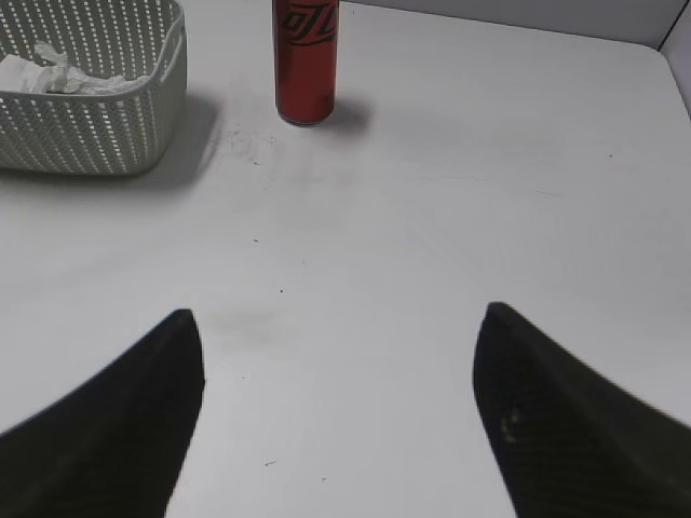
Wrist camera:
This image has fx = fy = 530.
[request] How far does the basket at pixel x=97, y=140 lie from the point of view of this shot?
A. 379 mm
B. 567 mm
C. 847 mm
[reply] A.
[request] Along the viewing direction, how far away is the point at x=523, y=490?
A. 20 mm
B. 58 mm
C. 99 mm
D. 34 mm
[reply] C.
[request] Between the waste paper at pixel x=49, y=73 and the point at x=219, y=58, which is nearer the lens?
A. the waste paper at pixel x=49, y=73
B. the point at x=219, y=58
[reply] A.
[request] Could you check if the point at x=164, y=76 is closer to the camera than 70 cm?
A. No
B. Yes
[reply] B.
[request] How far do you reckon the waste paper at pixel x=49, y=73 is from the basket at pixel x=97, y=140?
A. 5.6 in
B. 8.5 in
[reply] A.
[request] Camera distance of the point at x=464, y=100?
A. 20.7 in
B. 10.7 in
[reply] A.
